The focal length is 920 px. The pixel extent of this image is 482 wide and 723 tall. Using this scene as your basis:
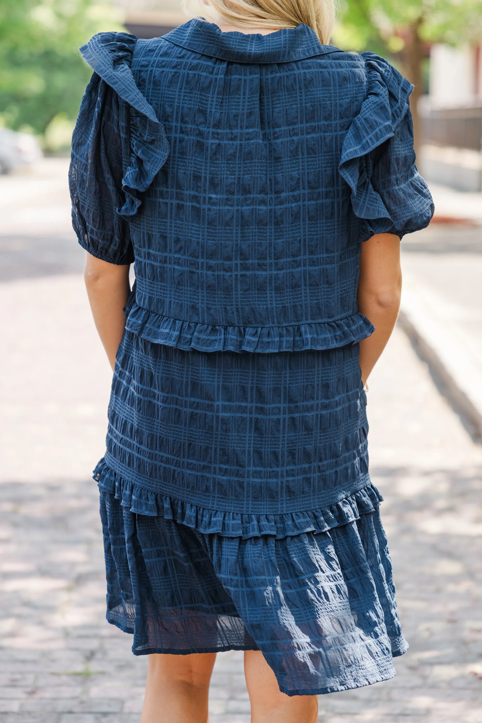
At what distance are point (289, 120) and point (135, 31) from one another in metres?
36.5

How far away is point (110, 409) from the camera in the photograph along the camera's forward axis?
1941 millimetres

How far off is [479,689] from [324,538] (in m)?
1.71

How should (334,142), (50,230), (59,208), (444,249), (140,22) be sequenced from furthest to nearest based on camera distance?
(140,22), (59,208), (50,230), (444,249), (334,142)

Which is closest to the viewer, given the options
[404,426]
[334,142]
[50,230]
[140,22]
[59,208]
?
[334,142]

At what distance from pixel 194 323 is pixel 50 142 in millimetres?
49157

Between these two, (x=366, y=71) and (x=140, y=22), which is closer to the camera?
(x=366, y=71)

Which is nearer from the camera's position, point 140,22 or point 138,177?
point 138,177

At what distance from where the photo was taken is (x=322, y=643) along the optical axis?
170cm

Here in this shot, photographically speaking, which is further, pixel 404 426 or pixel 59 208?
pixel 59 208

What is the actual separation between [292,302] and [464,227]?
51.2 ft

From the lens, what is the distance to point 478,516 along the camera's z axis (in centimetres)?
465

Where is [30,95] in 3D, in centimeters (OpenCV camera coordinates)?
(-1065, -1342, 4622)

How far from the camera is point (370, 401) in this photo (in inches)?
258

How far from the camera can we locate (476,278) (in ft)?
37.2

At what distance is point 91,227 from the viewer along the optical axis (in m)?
1.84

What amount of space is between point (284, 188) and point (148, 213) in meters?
0.27

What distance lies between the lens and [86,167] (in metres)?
1.78

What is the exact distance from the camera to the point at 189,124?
1.70 metres

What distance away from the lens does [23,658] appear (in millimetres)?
3293

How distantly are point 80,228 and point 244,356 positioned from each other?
45 centimetres

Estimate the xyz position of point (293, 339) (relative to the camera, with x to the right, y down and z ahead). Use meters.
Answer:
(0.10, -0.04, 1.71)

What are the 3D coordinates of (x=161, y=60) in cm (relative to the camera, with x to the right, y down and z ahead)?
(-15, -57, 173)
